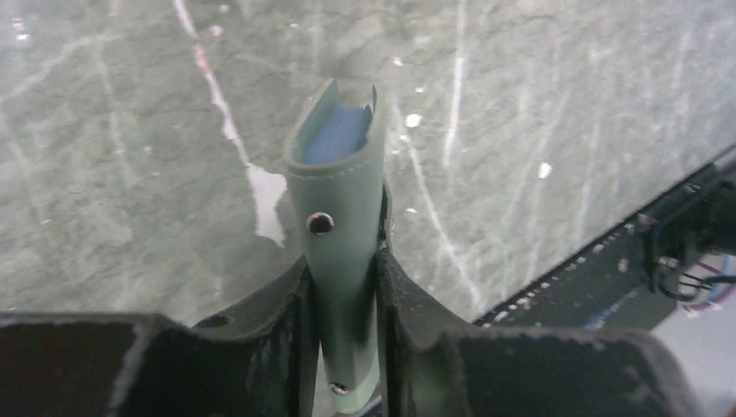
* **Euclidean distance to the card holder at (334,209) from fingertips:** 0.062 m
